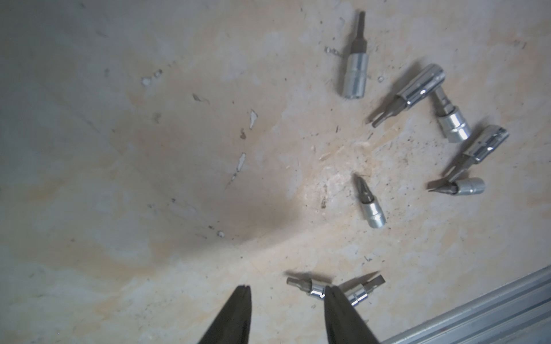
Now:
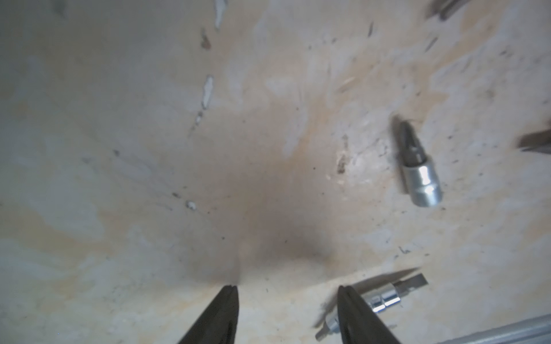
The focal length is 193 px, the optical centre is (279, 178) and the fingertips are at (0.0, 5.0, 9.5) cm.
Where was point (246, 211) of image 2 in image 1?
[259, 236]
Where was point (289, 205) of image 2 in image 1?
[290, 230]
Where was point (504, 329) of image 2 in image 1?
[444, 316]
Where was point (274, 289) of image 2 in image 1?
[276, 296]
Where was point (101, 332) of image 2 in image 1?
out of view
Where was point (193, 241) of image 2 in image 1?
[218, 261]
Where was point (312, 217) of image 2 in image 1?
[305, 238]
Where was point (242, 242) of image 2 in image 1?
[255, 260]
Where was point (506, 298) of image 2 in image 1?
[441, 290]
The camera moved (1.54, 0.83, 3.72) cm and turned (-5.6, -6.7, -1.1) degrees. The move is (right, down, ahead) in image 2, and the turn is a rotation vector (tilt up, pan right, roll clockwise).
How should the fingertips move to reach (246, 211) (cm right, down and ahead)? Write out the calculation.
Same point in image 1: (259, 236)
Lens distortion: small
Without the rotation = (259, 236) rotated by (5.6, 6.7, 1.1) degrees = (281, 216)
Parallax in x = 281 - 246 = 35 px
Pixels from centre = 281 - 279 = 2 px
Depth = (focal length * move right - pixels from centre * move ahead) / parallax = (193 * 1.54 - 2 * 3.72) / 35 = (297.22 - 7.44) / 35 = 289.78 / 35 = 8.3 cm
Right of the camera = (x - centre x) * depth / focal length = (246 - 279) * 8.3 / 193 = -1.4 cm
Down from the camera = (y - centre y) * depth / focal length = (211 - 178) * 8.3 / 193 = 1.4 cm
Offset = (right, down, depth) - fingertips = (-1.4, 1.4, 8.3) - (0.0, 5.0, 9.5) = (-1.4, -3.6, -1.2) cm
Is that point where the fingertips would close? no
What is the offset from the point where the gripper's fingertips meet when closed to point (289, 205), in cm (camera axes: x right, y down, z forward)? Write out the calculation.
Same point in image 1: (290, 230)
Lens distortion: small
Without the rotation = (290, 230) rotated by (5.6, 6.7, 1.1) degrees = (312, 211)
Parallax in x = 312 - 289 = 23 px
Pixels from centre = 312 - 279 = 33 px
Depth = (focal length * move right - pixels from centre * move ahead) / parallax = (193 * 1.54 - 33 * 3.72) / 23 = (297.22 - 122.76) / 23 = 174.46 / 23 = 7.6 cm
Right of the camera = (x - centre x) * depth / focal length = (289 - 279) * 7.6 / 193 = 0.4 cm
Down from the camera = (y - centre y) * depth / focal length = (205 - 178) * 7.6 / 193 = 1.1 cm
Offset = (right, down, depth) - fingertips = (0.4, 1.1, 7.6) - (0.0, 5.0, 9.5) = (0.4, -3.9, -1.9) cm
Is that point where the fingertips would close? no
